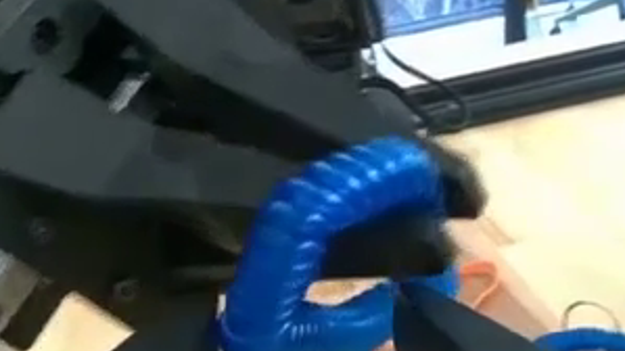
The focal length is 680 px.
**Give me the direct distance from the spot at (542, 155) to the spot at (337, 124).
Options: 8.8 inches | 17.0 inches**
17.0 inches

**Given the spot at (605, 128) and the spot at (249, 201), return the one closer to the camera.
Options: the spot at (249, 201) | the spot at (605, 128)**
the spot at (249, 201)

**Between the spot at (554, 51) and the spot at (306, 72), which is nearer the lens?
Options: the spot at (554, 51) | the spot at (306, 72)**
the spot at (306, 72)

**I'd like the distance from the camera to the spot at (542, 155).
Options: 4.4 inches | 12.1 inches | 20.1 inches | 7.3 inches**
20.1 inches

